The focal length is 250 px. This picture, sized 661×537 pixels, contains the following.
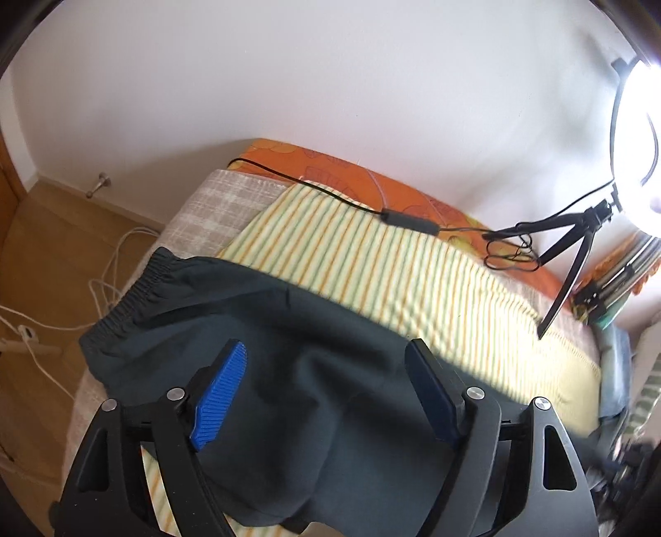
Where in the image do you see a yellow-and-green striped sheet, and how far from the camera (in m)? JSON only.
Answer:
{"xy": [393, 264], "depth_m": 0.208}

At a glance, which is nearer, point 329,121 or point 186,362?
point 186,362

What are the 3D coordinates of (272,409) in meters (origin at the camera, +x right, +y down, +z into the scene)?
(-0.029, 0.075, 0.120)

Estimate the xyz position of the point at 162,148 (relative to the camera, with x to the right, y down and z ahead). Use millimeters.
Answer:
(-299, -225, 352)

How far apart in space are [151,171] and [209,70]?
11.20 inches

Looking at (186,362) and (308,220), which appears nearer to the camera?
(186,362)

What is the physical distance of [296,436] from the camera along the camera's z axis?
11.1 cm

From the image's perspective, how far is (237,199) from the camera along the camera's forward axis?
0.21 meters

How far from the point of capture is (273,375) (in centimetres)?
13.2

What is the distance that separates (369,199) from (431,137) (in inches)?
4.53

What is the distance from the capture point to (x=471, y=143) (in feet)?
0.76

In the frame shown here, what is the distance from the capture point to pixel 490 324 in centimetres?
20.0

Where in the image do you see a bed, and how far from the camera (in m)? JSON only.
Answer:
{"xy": [198, 206], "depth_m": 0.202}

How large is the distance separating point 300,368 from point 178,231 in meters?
0.15

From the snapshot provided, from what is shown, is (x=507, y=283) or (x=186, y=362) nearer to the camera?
(x=186, y=362)

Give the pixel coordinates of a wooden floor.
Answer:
(61,231)

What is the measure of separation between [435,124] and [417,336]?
227 mm

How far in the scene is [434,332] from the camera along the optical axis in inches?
7.26

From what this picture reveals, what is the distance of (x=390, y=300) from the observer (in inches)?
7.49

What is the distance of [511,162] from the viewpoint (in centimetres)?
22.6
